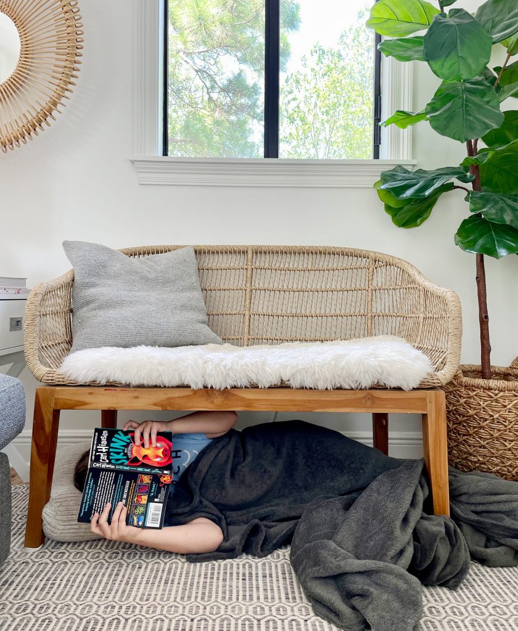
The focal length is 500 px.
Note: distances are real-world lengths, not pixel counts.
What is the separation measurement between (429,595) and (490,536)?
0.26m

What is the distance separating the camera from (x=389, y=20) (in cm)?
166

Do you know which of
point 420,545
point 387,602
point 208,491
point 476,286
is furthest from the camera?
point 476,286

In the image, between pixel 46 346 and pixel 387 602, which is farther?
pixel 46 346

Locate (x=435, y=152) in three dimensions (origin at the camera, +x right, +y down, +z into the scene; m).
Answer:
(0.69, -0.63, 1.95)

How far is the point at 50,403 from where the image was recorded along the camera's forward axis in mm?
1221

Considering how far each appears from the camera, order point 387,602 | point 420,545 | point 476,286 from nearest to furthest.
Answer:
point 387,602
point 420,545
point 476,286

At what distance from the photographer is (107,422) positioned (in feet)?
5.46

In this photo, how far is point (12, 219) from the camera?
6.36 feet

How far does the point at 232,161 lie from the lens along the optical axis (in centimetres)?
192

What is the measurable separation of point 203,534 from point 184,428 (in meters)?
0.26

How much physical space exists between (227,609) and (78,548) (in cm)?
45

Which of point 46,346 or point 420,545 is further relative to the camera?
point 46,346

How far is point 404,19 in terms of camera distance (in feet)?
5.43

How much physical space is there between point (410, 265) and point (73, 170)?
131cm

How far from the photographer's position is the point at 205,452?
4.33ft

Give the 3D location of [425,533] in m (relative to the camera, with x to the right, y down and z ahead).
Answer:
(0.35, 0.46, 1.07)

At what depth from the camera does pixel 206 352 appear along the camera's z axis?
133 cm

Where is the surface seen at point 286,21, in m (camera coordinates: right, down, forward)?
(0.11, -1.23, 2.10)

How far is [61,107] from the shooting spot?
76.2 inches

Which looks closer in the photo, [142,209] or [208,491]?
[208,491]

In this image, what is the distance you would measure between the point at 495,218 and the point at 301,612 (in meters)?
1.17

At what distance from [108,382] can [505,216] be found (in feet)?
3.98
